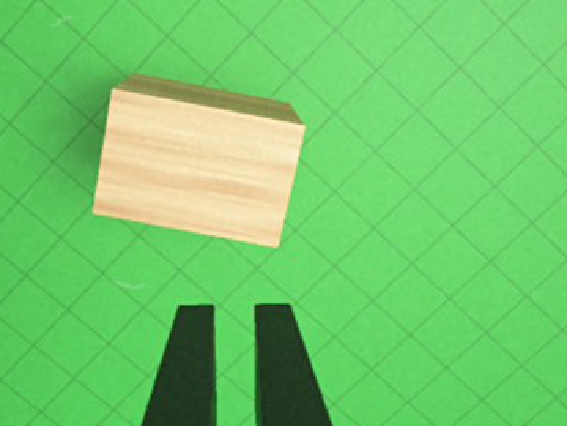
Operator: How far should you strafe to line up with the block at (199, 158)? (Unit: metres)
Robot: Probably 0.010 metres left.
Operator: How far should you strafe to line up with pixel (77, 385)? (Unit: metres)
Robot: Probably 0.066 metres left.
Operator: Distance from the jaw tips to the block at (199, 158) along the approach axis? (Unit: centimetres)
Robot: 11.3 centimetres along the approach axis.
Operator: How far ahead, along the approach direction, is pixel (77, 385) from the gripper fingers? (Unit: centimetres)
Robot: 15.9 centimetres from the fingertips.
